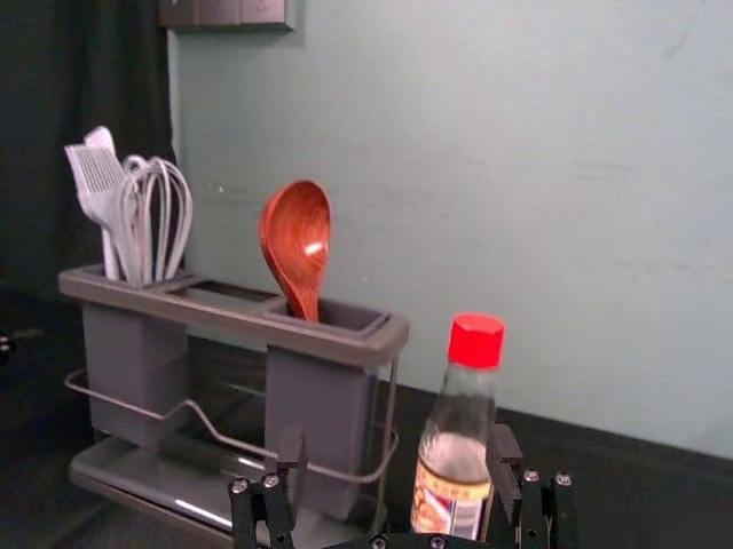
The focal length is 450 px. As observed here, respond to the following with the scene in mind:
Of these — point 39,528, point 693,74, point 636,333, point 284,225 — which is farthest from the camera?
point 636,333

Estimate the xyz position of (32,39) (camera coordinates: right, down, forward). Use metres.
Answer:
(-0.523, -0.372, 0.703)

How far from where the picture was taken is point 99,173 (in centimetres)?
29.5

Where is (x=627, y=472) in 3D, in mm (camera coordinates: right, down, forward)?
(240, 182, 410)

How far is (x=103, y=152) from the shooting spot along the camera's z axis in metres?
0.302

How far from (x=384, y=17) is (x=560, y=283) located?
530mm

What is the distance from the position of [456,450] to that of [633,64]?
664 mm

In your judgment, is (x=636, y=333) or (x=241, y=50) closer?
(x=636, y=333)

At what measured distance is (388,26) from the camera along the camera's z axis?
0.744 meters

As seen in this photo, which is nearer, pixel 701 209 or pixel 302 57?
pixel 701 209

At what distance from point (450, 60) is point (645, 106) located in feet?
0.983

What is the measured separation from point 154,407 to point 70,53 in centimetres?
72.1

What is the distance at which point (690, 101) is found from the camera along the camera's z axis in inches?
25.13

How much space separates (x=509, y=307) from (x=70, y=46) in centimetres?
86.2

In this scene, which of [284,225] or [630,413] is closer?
[284,225]

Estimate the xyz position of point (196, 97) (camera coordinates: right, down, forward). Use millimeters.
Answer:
(-335, -352, 887)

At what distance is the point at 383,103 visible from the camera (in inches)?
30.52

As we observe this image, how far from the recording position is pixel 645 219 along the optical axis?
0.688 metres

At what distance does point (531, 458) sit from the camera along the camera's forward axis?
1.390ft

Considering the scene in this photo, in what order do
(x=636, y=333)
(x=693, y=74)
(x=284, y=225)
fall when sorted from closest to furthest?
(x=284, y=225) → (x=693, y=74) → (x=636, y=333)

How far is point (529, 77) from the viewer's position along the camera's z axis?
696 mm

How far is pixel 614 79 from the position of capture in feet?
2.171

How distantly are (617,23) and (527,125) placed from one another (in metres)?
0.179
